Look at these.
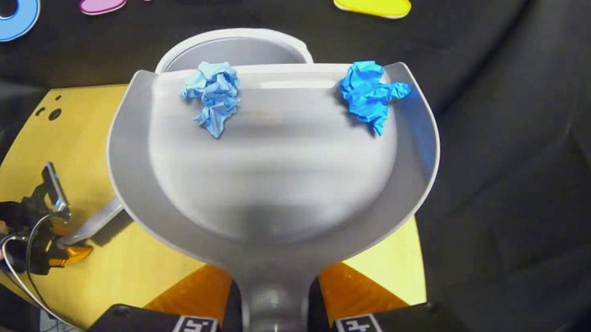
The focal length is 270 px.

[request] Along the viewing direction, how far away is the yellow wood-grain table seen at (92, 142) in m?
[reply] 0.483
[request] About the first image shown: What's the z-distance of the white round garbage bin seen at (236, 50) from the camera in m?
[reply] 0.426
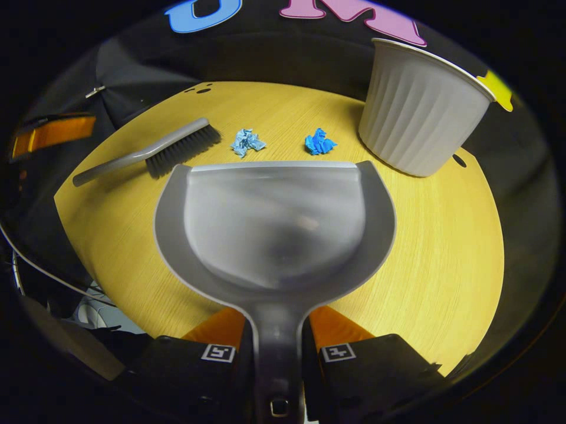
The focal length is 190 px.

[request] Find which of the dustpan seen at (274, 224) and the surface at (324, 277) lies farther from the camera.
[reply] dustpan seen at (274, 224)
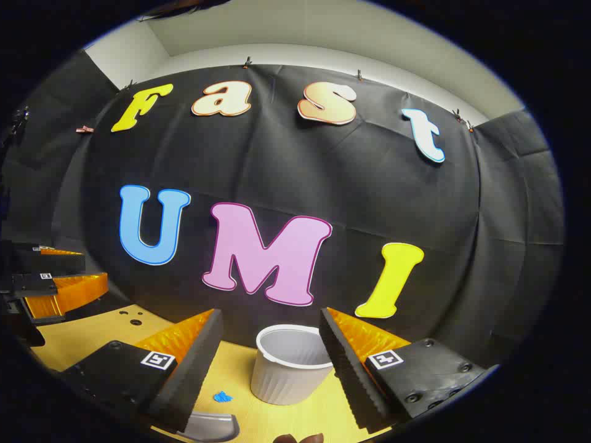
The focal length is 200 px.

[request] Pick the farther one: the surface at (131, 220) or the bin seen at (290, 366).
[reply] surface at (131, 220)
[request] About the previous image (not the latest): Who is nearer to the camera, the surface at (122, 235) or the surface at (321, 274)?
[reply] surface at (321, 274)
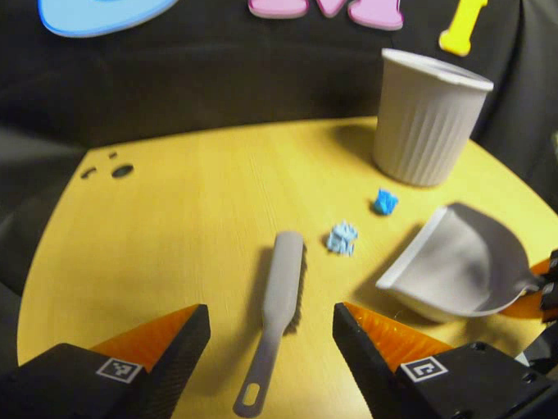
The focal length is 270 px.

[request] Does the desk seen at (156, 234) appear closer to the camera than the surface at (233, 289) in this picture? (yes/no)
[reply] No
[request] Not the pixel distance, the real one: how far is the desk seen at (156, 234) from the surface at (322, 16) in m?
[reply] 0.442
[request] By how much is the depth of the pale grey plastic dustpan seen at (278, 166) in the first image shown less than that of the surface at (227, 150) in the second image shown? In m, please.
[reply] 0.163
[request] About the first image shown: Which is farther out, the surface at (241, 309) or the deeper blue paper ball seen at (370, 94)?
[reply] deeper blue paper ball seen at (370, 94)
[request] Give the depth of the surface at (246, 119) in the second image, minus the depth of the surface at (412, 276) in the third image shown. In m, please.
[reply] -0.195
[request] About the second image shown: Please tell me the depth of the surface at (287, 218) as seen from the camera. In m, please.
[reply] 0.177
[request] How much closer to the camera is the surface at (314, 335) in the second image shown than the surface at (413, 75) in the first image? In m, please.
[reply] 0.484
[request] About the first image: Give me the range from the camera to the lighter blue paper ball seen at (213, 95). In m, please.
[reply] 0.175
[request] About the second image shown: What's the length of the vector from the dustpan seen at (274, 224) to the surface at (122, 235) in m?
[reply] 0.271
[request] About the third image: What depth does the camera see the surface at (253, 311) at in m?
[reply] 0.617
